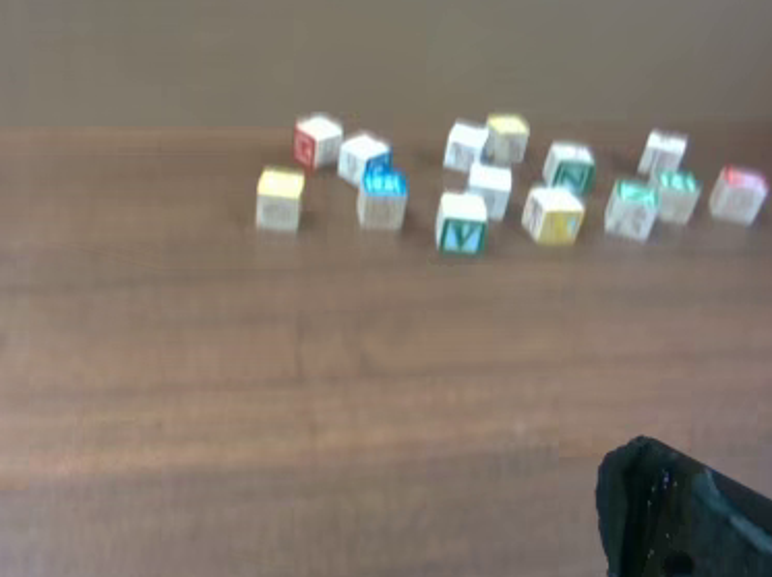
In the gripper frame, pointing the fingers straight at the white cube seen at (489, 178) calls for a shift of 14.6cm right and 11.2cm down.
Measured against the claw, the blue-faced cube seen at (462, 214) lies right.
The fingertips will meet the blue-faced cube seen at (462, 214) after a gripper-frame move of 11.5cm right, 11.8cm down and 34.9cm forward.
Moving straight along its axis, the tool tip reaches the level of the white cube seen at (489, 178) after 40.1cm.
